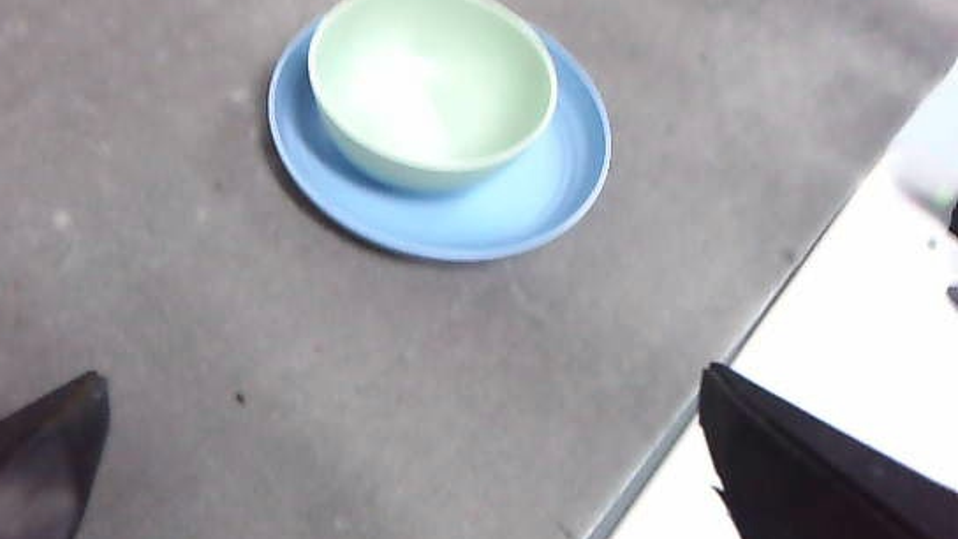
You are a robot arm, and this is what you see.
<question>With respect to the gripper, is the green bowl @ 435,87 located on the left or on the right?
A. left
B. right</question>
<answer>B</answer>
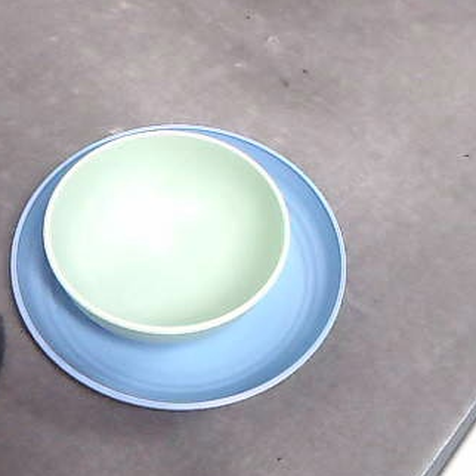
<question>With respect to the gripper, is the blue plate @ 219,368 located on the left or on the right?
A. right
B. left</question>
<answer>B</answer>
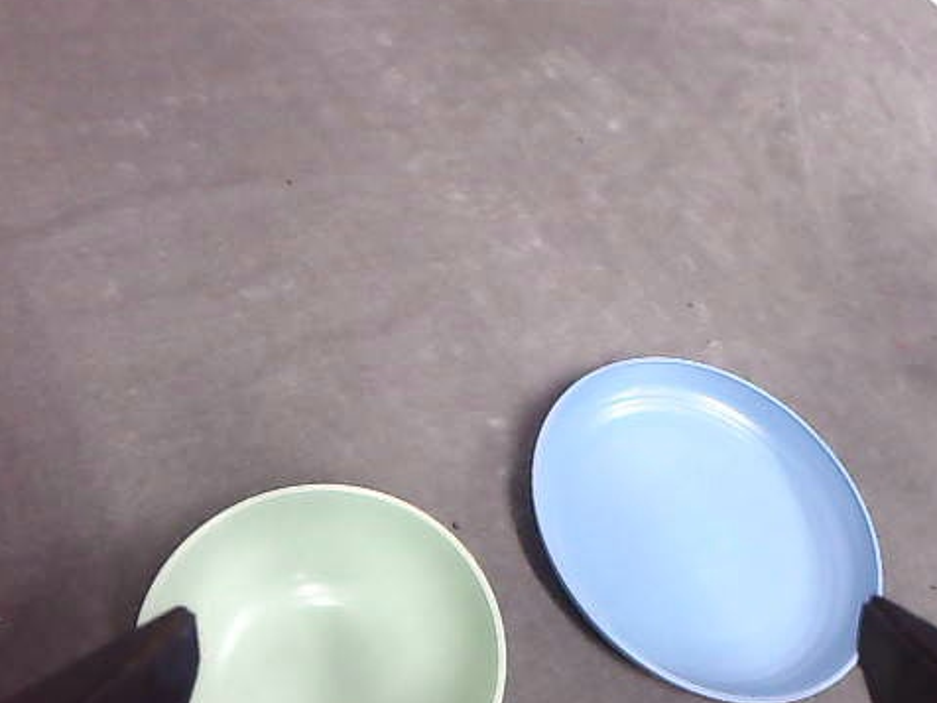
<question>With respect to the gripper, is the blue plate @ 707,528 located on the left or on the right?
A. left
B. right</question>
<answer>B</answer>
